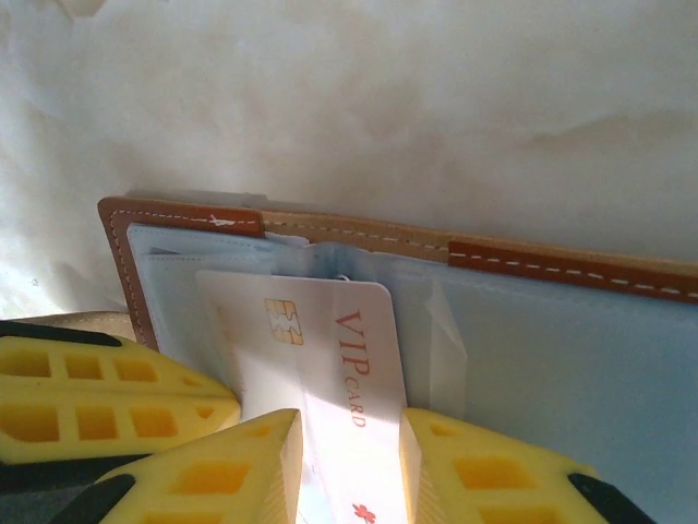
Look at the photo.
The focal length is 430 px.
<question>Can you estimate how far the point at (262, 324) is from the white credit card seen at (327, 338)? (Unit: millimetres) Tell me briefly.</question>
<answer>About 19 mm apart.</answer>
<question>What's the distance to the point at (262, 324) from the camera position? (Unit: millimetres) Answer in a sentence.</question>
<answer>I'd estimate 104 mm.</answer>
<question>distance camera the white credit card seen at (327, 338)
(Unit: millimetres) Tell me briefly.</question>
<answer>Roughly 95 mm from the viewpoint.</answer>
